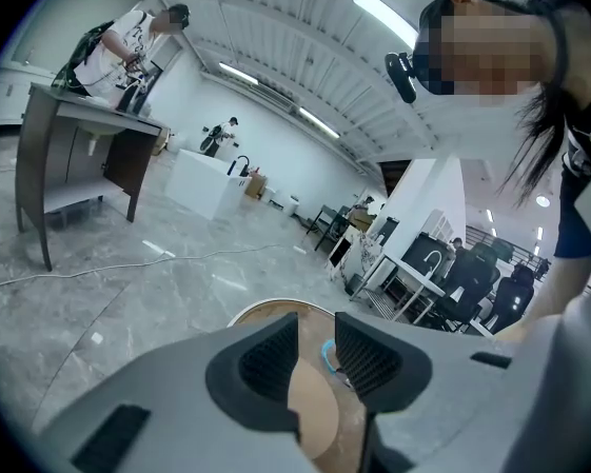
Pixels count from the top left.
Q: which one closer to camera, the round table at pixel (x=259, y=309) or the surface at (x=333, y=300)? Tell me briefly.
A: the round table at pixel (x=259, y=309)
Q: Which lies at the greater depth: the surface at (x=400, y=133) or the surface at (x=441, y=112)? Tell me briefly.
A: The surface at (x=400, y=133), I'd say.
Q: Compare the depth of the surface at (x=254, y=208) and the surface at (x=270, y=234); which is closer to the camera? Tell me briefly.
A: The surface at (x=270, y=234) is nearer.
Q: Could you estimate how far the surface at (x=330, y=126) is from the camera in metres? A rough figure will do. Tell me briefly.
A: Depth: 3.3 m.
